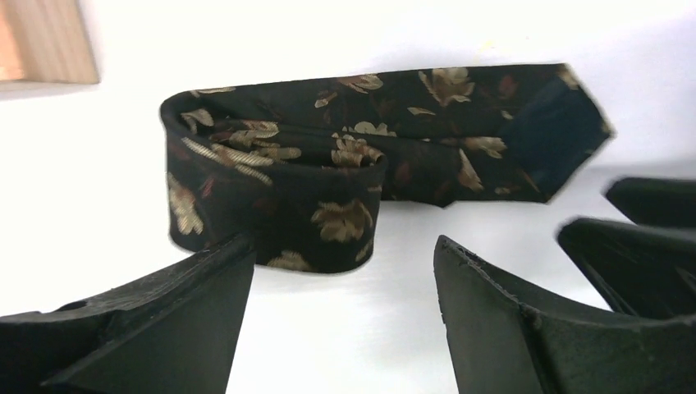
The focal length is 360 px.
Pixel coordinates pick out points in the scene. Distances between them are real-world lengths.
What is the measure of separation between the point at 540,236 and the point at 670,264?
12.2cm

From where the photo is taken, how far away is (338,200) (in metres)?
0.156

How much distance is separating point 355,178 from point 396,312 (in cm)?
12.3

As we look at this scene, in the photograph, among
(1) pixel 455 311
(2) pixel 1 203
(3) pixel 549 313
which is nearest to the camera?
(3) pixel 549 313

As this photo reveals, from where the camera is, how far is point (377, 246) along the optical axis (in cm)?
22.5

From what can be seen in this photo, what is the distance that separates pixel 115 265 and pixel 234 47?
0.151 meters

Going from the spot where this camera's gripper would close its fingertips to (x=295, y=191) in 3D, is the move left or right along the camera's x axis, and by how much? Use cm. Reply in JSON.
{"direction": "left", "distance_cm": 2.0}

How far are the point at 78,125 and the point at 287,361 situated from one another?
19.3 cm

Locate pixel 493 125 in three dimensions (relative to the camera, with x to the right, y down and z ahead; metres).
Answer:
(0.080, -0.043, 0.202)

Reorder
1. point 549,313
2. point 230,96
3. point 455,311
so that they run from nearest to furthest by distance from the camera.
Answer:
1. point 549,313
2. point 455,311
3. point 230,96

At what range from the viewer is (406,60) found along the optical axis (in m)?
0.194

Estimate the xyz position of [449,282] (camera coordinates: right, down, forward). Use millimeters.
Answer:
(33, 28, 122)

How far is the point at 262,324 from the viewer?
23.7 cm

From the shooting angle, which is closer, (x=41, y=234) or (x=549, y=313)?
(x=549, y=313)

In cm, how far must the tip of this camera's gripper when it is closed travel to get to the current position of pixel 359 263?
3.2

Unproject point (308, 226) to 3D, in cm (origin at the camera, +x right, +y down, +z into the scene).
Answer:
(-2.0, 1.1, 15.8)

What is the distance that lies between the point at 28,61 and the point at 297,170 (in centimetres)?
11.6

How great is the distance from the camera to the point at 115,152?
0.198 metres

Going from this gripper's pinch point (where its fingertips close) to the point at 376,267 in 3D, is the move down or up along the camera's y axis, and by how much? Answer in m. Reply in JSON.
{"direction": "down", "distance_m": 0.026}

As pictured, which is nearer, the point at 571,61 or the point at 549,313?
the point at 549,313

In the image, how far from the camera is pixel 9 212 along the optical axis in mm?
204

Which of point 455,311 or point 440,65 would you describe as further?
point 440,65

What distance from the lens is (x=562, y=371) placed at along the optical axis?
0.056m

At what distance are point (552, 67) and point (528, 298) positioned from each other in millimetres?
169

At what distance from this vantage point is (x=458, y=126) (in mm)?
201

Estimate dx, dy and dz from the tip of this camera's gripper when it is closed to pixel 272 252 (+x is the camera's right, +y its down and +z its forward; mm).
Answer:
(-32, 7, 13)

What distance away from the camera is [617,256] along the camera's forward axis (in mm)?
122
